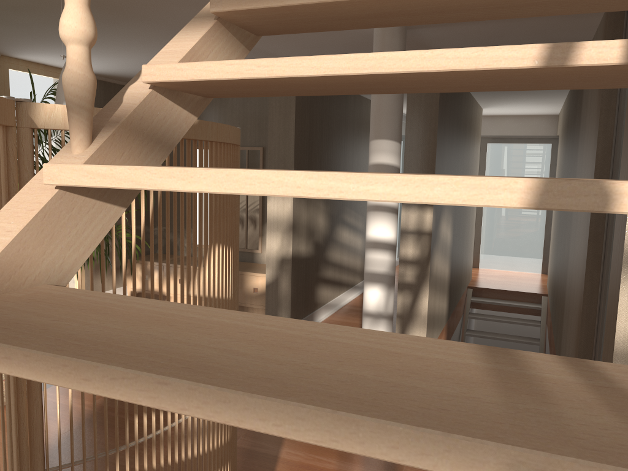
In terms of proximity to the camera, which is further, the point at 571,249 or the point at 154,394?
the point at 571,249

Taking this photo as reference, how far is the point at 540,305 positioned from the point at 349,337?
7.01m

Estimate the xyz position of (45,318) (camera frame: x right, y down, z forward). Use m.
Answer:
(-0.30, 0.09, 0.60)

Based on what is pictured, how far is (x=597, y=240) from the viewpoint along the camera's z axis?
112 inches

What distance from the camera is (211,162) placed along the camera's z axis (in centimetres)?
146

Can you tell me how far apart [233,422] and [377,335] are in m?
0.20

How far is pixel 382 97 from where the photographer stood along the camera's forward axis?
3.31m

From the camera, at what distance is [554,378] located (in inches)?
18.4

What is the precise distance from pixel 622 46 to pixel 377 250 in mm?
2781

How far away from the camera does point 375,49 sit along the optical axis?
3.32 meters

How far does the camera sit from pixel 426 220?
4.29 m

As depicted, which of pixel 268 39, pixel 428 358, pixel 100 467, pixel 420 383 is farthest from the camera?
pixel 268 39

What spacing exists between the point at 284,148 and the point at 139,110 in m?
3.78

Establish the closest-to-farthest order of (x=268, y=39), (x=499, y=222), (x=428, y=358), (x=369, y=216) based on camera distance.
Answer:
(x=428, y=358) → (x=369, y=216) → (x=268, y=39) → (x=499, y=222)

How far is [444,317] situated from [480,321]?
13.8 ft

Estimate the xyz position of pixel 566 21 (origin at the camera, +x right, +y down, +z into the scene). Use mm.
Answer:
(1447, -1226, 3111)

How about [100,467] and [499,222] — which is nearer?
[100,467]

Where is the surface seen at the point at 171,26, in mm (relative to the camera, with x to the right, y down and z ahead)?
(-910, -1337, 3472)

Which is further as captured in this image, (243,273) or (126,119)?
(243,273)

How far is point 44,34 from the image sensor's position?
3808 millimetres

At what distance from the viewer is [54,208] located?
2.55ft

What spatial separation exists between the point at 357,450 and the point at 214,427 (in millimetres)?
1292

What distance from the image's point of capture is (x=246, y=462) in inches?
111
